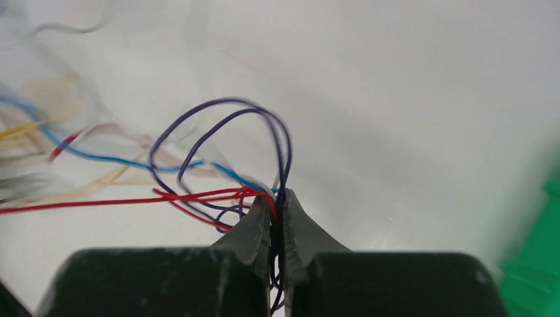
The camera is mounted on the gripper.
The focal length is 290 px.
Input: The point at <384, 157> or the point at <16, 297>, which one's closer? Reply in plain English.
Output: I'd say the point at <384, 157>.
